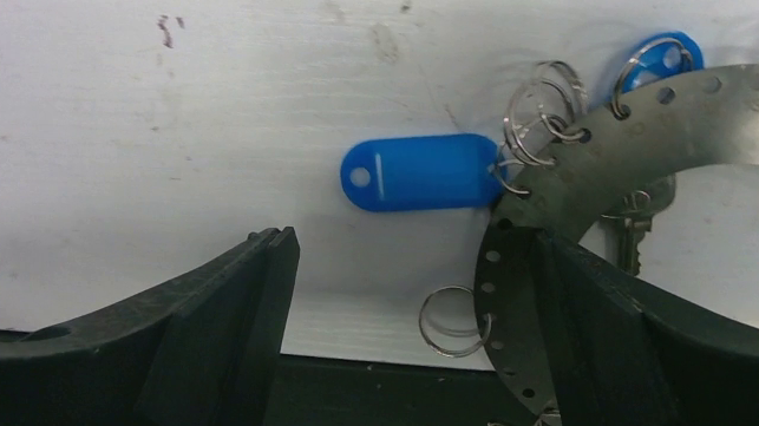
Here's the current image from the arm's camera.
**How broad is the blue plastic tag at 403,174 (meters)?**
0.022 m.

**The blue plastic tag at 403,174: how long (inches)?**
1.7 in.

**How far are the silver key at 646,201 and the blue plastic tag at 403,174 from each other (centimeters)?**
7.1 cm.

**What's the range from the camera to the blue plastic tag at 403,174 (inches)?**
5.9 in.

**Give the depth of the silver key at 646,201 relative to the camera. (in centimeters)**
14.9 cm.

